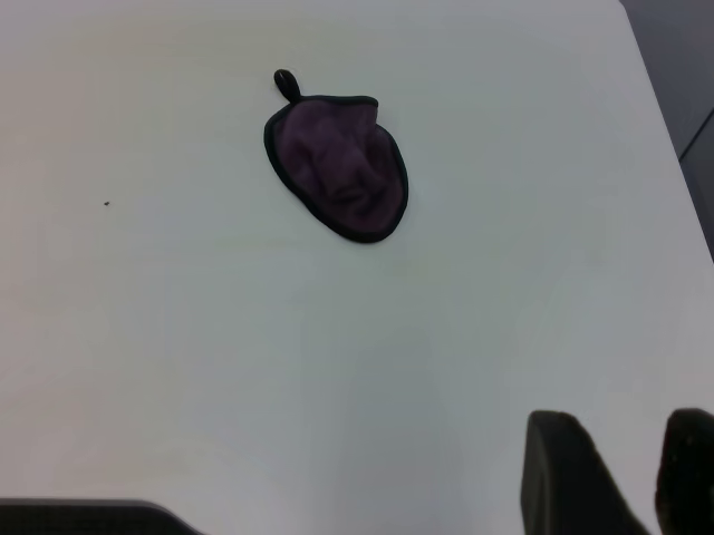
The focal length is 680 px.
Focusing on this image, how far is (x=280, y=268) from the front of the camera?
55.7 centimetres

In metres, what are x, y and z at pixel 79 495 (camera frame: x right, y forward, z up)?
(-0.179, 0.452, -0.147)

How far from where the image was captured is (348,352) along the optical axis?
522 mm

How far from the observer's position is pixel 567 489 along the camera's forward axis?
0.094m

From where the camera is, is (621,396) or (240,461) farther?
(621,396)

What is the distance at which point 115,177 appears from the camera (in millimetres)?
591

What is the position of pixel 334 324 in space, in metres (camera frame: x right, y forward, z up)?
(-0.013, 0.534, -0.041)

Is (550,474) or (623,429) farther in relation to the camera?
(623,429)

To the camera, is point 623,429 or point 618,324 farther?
point 618,324

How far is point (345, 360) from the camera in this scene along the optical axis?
518 millimetres

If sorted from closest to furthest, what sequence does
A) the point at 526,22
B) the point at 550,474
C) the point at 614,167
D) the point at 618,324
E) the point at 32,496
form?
the point at 550,474 → the point at 32,496 → the point at 618,324 → the point at 614,167 → the point at 526,22

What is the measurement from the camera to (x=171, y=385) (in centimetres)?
49.6

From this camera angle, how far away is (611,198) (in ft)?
2.063

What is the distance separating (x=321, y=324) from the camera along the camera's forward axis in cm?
53.3

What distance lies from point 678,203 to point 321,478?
1.368ft

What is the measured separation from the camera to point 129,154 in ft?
1.987

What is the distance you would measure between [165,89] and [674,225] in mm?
488

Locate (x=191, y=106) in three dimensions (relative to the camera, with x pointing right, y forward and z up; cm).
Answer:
(-15.0, 64.3, 15.8)

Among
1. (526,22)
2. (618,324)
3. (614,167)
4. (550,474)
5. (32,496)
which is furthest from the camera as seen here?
(526,22)

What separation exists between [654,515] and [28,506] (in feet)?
1.389

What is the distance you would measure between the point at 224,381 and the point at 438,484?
0.559 feet

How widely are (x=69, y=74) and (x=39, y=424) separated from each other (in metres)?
0.347

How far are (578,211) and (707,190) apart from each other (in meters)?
0.784
